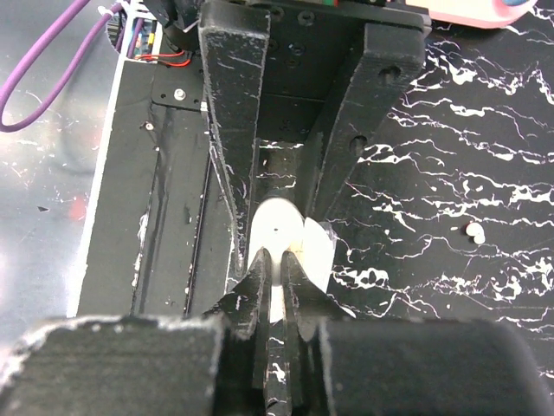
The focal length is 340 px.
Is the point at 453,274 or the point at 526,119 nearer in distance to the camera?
the point at 453,274

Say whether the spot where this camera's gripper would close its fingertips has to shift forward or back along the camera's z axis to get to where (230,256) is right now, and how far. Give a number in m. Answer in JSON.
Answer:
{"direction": "forward", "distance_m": 0.264}

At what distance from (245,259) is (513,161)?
0.475 m

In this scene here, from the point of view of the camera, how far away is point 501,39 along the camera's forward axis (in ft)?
1.629

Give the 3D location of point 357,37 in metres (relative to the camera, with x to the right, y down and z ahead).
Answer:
(0.026, -0.059, 0.114)

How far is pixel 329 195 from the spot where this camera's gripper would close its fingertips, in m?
0.036

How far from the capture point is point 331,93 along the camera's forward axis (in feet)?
0.462

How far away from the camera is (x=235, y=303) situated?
0.086m

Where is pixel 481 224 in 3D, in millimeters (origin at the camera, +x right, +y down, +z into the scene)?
(274, 18, 458)

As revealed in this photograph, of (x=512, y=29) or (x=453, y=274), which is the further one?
(x=512, y=29)

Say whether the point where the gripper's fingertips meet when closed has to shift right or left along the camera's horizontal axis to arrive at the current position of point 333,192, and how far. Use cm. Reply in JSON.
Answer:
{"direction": "right", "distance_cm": 2.6}

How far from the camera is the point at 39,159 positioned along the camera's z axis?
39.5 cm

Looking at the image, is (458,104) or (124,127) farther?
(458,104)

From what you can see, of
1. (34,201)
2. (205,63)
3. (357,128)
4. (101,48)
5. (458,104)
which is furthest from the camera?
(458,104)

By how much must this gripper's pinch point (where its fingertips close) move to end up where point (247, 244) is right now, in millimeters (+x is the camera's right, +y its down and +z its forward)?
(-14, -4, 13)

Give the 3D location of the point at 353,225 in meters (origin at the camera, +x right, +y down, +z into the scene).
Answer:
(0.094, 0.018, 0.435)

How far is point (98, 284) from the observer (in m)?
0.386

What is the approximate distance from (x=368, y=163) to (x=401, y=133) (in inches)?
2.57

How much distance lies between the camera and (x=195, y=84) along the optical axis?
42.2cm

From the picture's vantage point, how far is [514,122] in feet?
1.585

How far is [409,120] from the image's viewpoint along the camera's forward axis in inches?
18.21

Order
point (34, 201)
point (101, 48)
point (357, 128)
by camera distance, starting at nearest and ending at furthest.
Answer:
point (357, 128) → point (34, 201) → point (101, 48)

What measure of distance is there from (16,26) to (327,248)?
49.3 cm

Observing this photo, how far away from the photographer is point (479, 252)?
1.485ft

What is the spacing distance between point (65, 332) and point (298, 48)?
0.119m

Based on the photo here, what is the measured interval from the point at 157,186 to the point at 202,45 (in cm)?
32.7

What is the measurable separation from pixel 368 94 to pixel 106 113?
386 mm
